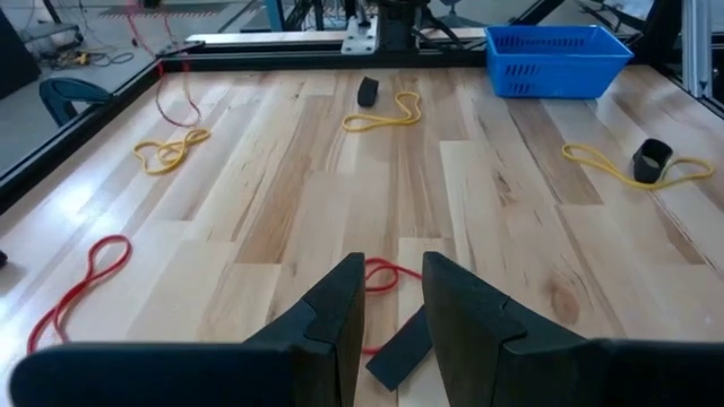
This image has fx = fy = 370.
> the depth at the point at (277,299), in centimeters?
25.4 cm
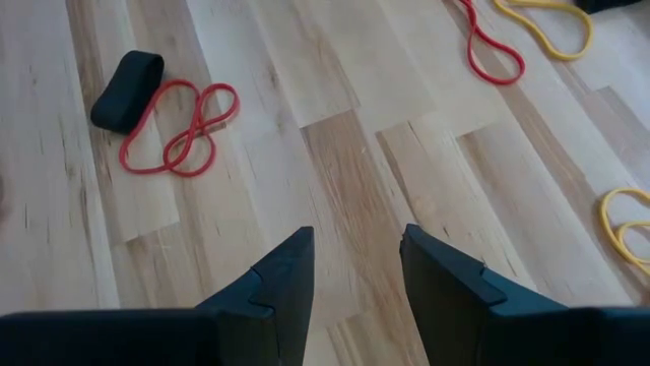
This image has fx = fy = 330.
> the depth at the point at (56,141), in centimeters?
21.7 cm
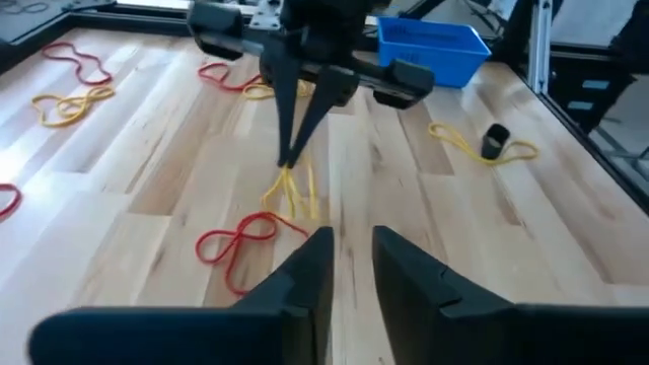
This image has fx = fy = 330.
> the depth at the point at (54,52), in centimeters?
45.8 cm
